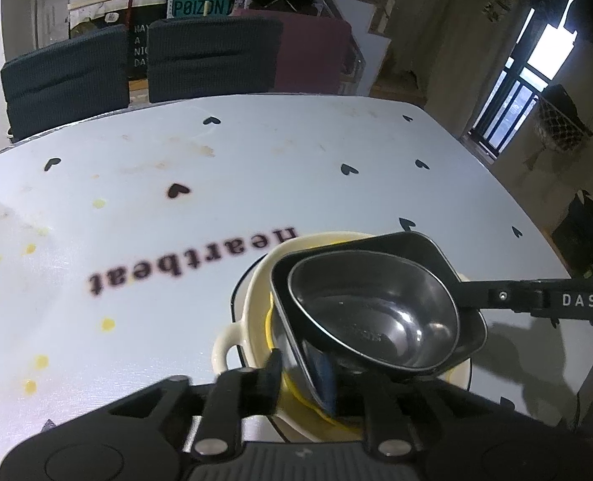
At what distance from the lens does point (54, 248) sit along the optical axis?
0.833ft

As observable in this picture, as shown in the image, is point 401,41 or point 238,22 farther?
point 401,41

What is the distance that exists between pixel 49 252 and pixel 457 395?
35.6cm

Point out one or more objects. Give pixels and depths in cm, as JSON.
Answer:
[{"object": "maroon chair", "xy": [313, 51], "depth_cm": 164.4}, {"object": "white table", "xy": [220, 168], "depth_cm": 37.4}, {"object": "shiny steel bowl", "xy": [370, 314], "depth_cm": 19.2}, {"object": "cream two-handled dish", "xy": [257, 288], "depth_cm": 19.2}, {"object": "dark square bowl", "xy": [424, 251], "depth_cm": 21.2}]

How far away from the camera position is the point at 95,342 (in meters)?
0.207

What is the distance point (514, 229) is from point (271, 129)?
44.1 centimetres

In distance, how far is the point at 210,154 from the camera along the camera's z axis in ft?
1.279

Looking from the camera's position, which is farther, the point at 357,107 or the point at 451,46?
the point at 451,46

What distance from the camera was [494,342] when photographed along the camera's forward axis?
0.286 meters

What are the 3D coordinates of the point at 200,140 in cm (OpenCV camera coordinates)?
(-13.4, -14.5, 40.9)

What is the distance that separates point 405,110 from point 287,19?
49.92 inches

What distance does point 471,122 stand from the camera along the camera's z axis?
2.226 m

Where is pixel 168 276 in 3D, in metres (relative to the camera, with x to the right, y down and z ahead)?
(-0.116, 0.030, 0.263)

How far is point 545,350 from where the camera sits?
11.58 inches

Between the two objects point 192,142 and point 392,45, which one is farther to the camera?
point 392,45

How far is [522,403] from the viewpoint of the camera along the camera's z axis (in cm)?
24.0

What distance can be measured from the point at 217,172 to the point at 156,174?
77mm

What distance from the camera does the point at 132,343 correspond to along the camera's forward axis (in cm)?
21.6
